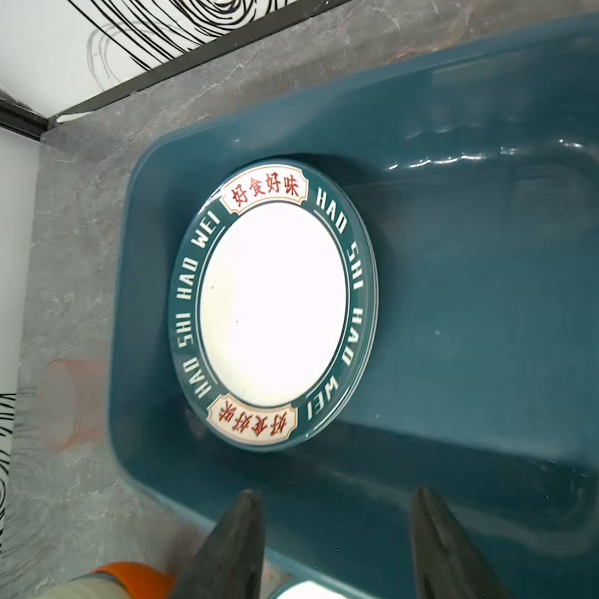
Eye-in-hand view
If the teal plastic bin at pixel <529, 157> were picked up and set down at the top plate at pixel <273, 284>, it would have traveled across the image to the left.
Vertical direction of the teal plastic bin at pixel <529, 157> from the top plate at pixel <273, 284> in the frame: up
